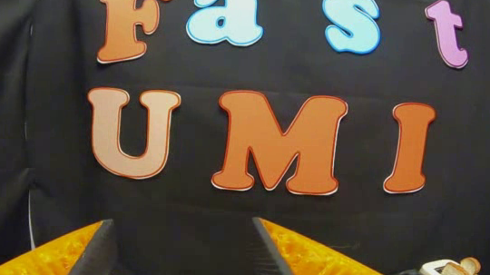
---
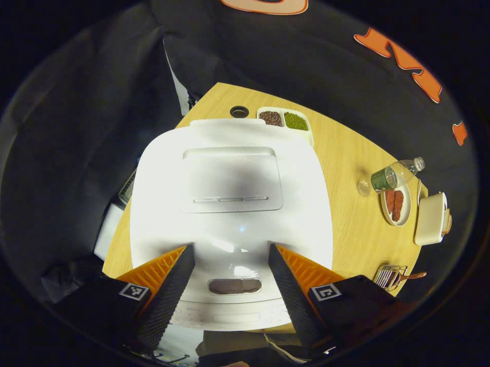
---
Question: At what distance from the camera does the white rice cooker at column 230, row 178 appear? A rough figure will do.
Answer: Looks like 18 cm.

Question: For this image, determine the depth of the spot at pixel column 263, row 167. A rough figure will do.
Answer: It's about 19 cm away.

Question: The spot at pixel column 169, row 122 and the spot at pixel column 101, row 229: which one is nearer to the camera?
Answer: the spot at pixel column 101, row 229

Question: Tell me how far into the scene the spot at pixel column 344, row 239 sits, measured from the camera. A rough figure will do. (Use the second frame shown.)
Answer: It's about 36 cm away.

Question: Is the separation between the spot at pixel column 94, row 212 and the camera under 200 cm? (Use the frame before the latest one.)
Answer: yes

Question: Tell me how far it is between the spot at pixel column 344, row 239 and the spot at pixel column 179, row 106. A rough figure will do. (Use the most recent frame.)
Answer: Around 128 cm, point to point.

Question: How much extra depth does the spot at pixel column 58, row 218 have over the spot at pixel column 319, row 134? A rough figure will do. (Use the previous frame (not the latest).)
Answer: It's 18 cm deeper.

